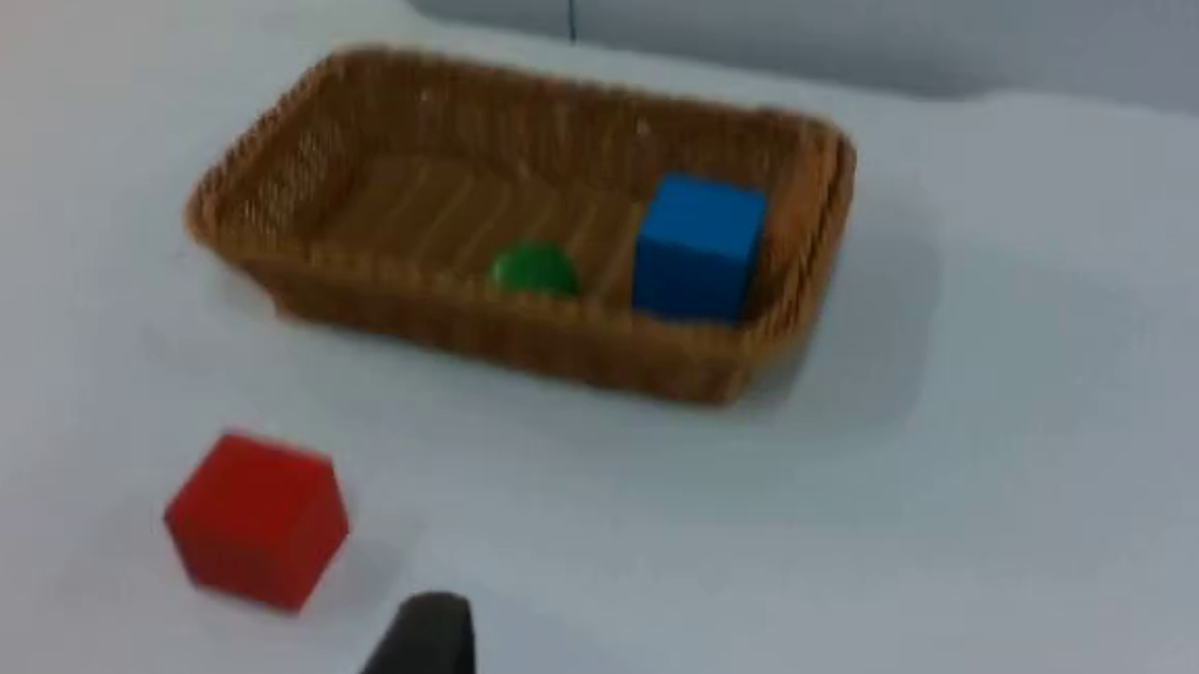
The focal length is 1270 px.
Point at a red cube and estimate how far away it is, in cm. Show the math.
Position in the image: (257, 516)
Opposite edges: (176, 495), (340, 545)
Size in the image = sqrt((340 - 176)**2 + (545 - 495)**2) = 171 px
True size ~ 6.9 cm
Depth = focal length * true size / size in the image = 1270 * 6.9 / 171 = 51.2 cm
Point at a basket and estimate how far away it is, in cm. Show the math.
Position in the image: (488, 320)
Opposite edges: (207, 171), (831, 271)
Size in the image = sqrt((831 - 207)**2 + (271 - 171)**2) = 632 px
True size ~ 29.8 cm
Depth = focal length * true size / size in the image = 1270 * 29.8 / 632 = 59.9 cm
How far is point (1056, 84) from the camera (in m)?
0.749
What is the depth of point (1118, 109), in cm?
73.1
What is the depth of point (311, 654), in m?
0.486
